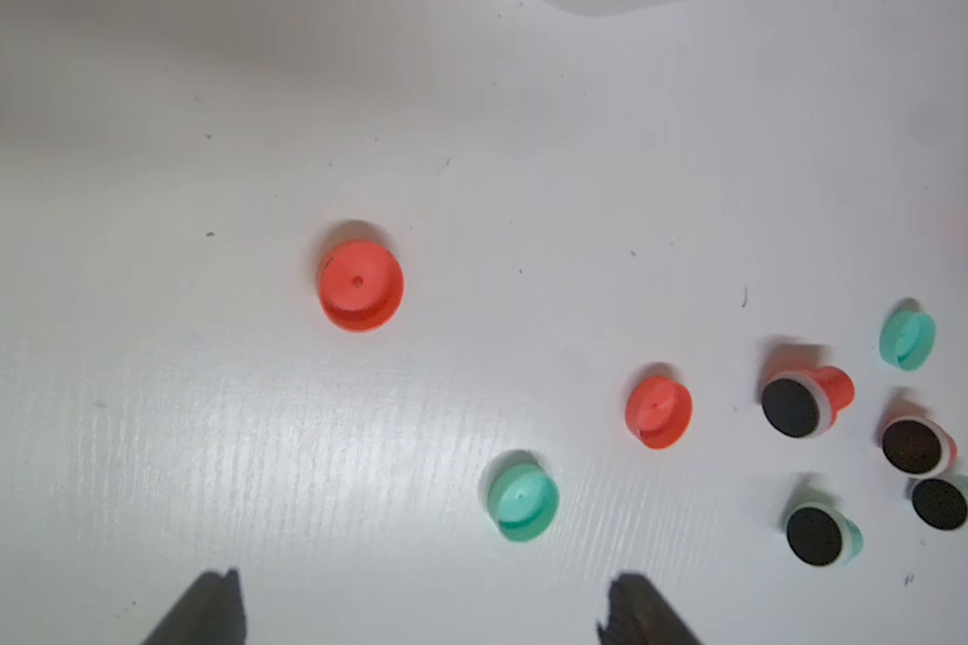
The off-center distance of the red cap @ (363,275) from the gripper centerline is 0.019 metres left.
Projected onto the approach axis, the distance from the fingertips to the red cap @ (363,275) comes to 0.106 metres.
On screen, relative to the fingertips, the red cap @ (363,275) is higher.
